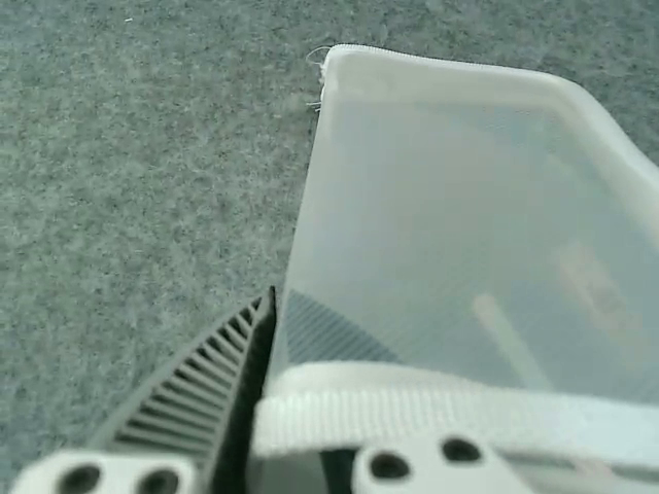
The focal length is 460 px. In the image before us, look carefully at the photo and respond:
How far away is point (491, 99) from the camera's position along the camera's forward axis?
21.4 cm

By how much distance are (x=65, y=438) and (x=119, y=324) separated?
5.0 centimetres

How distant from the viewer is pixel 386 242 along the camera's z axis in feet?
0.611

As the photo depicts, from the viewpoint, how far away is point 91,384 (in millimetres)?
199

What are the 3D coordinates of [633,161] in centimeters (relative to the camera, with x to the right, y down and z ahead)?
(12.8, -3.7, 19.7)

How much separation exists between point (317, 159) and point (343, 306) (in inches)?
2.85

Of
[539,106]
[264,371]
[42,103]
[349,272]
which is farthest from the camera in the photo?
[42,103]

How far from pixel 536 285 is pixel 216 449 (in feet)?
0.497

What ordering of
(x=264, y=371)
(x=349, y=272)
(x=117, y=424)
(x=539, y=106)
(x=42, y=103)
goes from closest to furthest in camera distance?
(x=117, y=424), (x=264, y=371), (x=349, y=272), (x=539, y=106), (x=42, y=103)

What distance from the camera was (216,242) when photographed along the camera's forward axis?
0.730 ft

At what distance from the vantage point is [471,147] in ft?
0.668

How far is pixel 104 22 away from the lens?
278 millimetres

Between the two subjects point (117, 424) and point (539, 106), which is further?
point (539, 106)

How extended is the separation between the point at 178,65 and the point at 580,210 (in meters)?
0.220

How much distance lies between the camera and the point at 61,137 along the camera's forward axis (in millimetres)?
245

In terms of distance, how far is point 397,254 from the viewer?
18.4 cm

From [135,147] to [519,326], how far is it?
202 mm

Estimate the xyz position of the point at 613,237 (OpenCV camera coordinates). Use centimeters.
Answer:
(11.3, -0.5, 18.6)

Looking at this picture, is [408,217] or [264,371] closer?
[264,371]

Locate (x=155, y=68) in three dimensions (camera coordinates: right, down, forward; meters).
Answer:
(-0.097, -0.102, 0.263)

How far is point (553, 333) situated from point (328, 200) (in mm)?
99

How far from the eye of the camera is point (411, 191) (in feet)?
0.641

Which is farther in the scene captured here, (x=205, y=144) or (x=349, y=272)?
(x=205, y=144)
